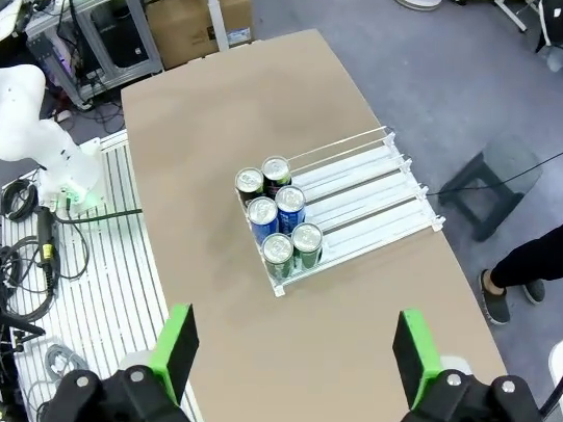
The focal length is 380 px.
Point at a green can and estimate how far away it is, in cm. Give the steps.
Pixel: (277, 244)
Edge pixels: (263, 256), (292, 256)
Apparent size = 292 - 263 = 29 px
Actual size ≈ 4.8 cm
Distance = focal length × actual size / apparent size = 380 × 4.8 / 29 = 62.9 cm
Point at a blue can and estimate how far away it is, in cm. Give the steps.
Pixel: (291, 200)
Edge pixels: (278, 211), (304, 207)
Apparent size = √((304 - 278)² + (211 - 207)²) = 26 px
Actual size ≈ 4.5 cm
Distance = focal length × actual size / apparent size = 380 × 4.5 / 26 = 65.8 cm
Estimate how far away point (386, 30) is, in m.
2.205
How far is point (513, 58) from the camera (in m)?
2.146
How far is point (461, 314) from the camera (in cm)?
69.3
